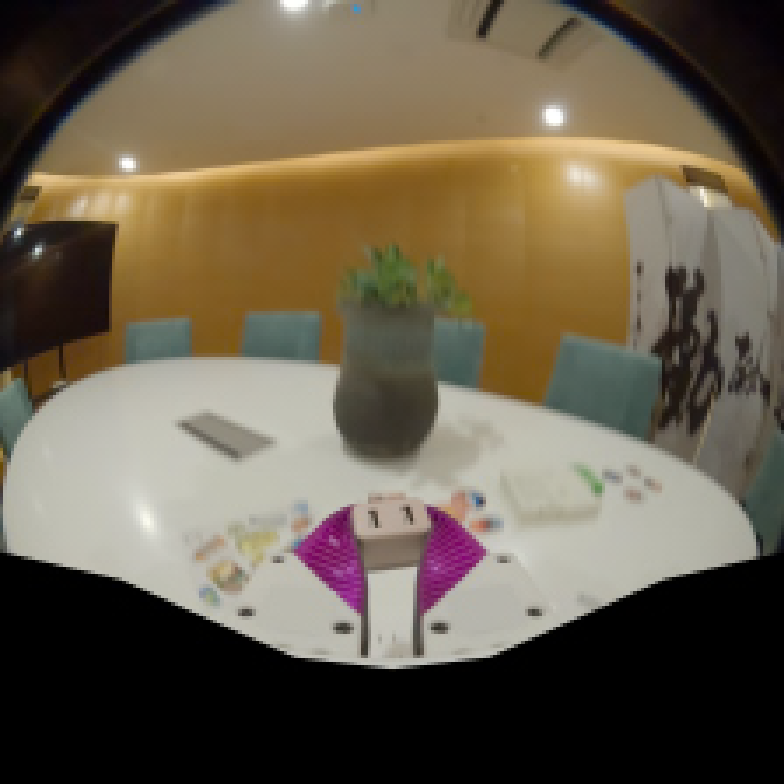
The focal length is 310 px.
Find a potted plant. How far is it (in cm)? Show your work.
Pixel: (386, 404)
Edges: (354, 450), (415, 268)
Size in the image = sqrt((415 - 354)**2 + (450 - 268)**2) = 192 px
True size ~ 33.4 cm
Depth = focal length * true size / size in the image = 310 * 33.4 / 192 = 53.9 cm
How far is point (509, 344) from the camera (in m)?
2.40
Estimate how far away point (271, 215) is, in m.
2.57
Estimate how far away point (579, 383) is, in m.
1.10
